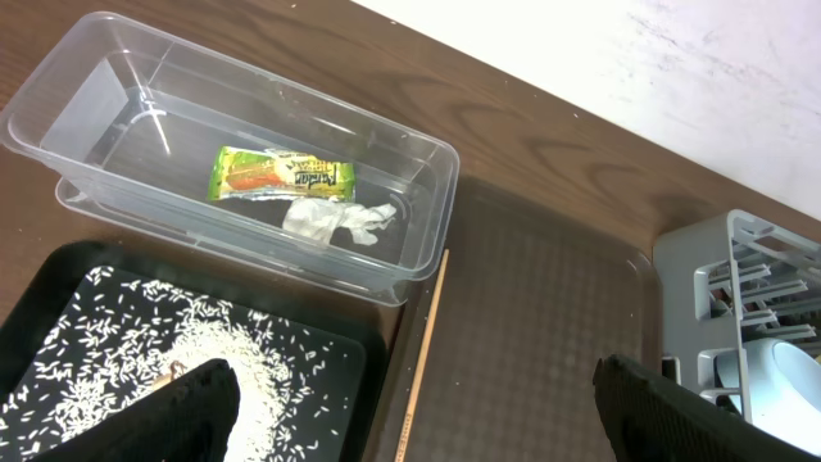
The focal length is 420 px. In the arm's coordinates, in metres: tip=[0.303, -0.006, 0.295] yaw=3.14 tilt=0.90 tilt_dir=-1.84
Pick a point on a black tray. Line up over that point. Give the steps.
Black tray: pixel (78, 257)
Going straight down, the gripper lands at: (302, 398)
Error right in the image ~ -0.195 m
Error up in the image ~ 0.106 m
Image right, in the arm's axes = (cos(yaw), sin(yaw)) = (cos(3.14), sin(3.14)) = (-1.000, 0.002)
Image up, in the arm's axes = (-sin(yaw), cos(yaw)) = (-0.002, -1.000)
Move = error right * image right + error up * image up = -0.195 * (-1.000, 0.002) + 0.106 * (-0.002, -1.000) = (0.195, -0.106) m
Target = tip + move = (0.303, -0.006) + (0.195, -0.106) = (0.498, -0.112) m
Length of the move = sqrt(0.195**2 + (-0.106)**2) = 0.222 m
Already lined up (within 0.02 m)? 0.222 >= 0.02, so no
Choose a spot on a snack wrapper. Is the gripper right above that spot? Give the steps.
Snack wrapper: pixel (275, 173)
Going straight down, the gripper lands at: (302, 398)
Error right in the image ~ -0.050 m
Error up in the image ~ 0.204 m
Image right, in the arm's axes = (cos(yaw), sin(yaw)) = (cos(3.14), sin(3.14)) = (-1.000, 0.002)
Image up, in the arm's axes = (-sin(yaw), cos(yaw)) = (-0.002, -1.000)
Move = error right * image right + error up * image up = -0.050 * (-1.000, 0.002) + 0.204 * (-0.002, -1.000) = (0.050, -0.204) m
Target = tip + move = (0.303, -0.006) + (0.050, -0.204) = (0.353, -0.210) m
Length of the move = sqrt(0.050**2 + (-0.204)**2) = 0.210 m
Lined up (within 0.02 m)? 0.210 >= 0.02, so no
